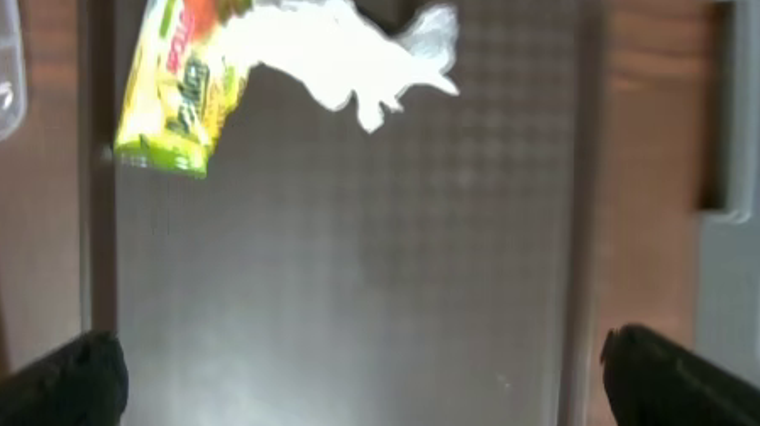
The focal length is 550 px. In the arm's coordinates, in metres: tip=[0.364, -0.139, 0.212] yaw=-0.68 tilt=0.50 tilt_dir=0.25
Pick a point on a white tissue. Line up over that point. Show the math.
White tissue: at (302, 32)
Spot straight below the gripper: (236, 200)
Offset right in the picture ≈ 0.031 m
Offset up in the picture ≈ 0.087 m
Picture right, in the arm's axes = (cos(yaw), sin(yaw)) = (cos(-0.68), sin(-0.68)) = (0.778, -0.629)
Picture up, in the arm's axes = (-sin(yaw), cos(yaw)) = (0.629, 0.778)
Move = offset right * picture right + offset up * picture up = 0.031 * (0.778, -0.629) + 0.087 * (0.629, 0.778) = (0.079, 0.048) m
New position = tip + move = (0.364, -0.139) + (0.079, 0.048) = (0.443, -0.091) m
Distance to move = sqrt(0.079^2 + 0.048^2) = 0.092 m
Lined up to begin with (within 0.02 m)? 0.092 >= 0.02, so no
